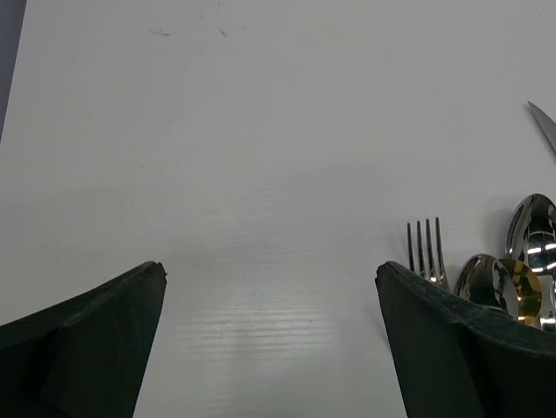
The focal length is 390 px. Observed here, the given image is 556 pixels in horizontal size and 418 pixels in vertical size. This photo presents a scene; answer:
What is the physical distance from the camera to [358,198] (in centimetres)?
28.3

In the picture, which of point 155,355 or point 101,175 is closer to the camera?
point 155,355

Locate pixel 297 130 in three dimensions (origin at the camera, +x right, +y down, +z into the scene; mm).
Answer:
(15, -60, 306)

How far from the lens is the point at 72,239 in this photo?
0.283m

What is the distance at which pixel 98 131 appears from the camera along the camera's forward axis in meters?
0.315

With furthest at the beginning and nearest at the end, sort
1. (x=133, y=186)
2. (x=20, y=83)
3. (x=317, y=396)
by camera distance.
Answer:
(x=20, y=83)
(x=133, y=186)
(x=317, y=396)

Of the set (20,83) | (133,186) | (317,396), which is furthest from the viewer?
(20,83)

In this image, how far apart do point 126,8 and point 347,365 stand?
1.167ft

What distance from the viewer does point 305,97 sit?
316 mm

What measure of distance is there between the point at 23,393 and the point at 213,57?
1.019 ft

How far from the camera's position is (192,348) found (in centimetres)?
25.1

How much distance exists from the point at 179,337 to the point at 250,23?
0.267 meters

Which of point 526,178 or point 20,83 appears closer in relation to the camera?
point 526,178

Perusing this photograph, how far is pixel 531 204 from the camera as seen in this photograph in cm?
24.7

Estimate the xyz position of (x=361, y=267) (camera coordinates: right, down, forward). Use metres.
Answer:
(0.057, 0.040, 0.265)

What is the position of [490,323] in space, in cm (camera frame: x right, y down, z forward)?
(4.7, 2.5, 8.3)

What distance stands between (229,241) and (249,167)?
5.9cm

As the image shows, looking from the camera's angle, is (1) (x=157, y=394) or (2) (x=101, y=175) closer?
(1) (x=157, y=394)

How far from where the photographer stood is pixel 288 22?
345mm

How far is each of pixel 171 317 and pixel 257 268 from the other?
66 mm

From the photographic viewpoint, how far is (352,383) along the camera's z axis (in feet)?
0.781

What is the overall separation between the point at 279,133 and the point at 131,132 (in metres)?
0.118

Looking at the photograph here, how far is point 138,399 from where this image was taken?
0.242m
